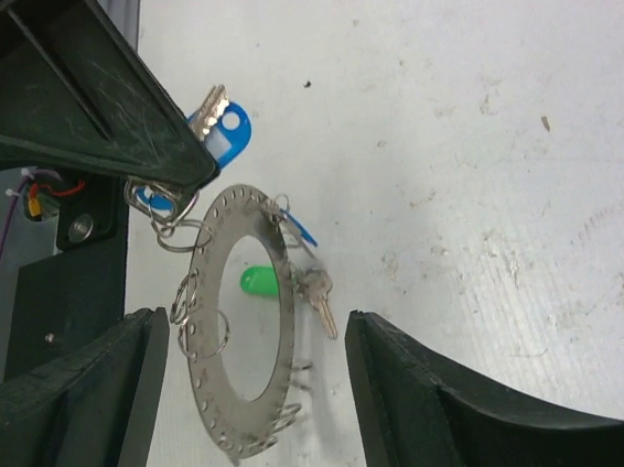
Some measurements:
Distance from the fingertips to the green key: 192 millimetres.
